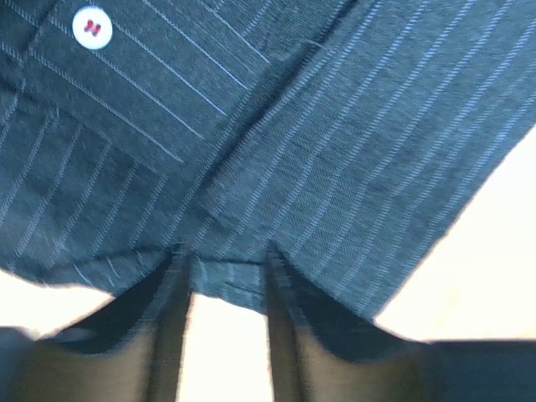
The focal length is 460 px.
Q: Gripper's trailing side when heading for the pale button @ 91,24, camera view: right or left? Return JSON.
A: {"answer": "right"}
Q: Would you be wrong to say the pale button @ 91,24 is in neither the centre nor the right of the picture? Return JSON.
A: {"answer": "no"}
